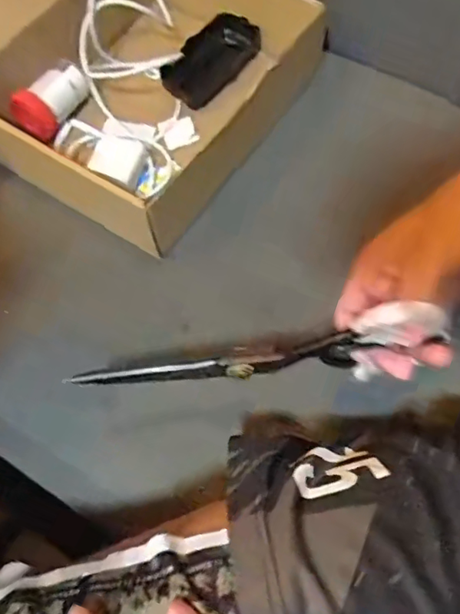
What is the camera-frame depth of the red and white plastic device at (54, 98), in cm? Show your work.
Edges: (76, 66), (21, 129)
Real size across the view ≈ 7.8 cm
Size in the image = sqrt((76 - 21)^2 + (129 - 66)^2) = 84 px
Focal length ≈ 550 px
Depth = focal length * real size / size in the image = 550 * 7.8 / 84 = 51.1 cm
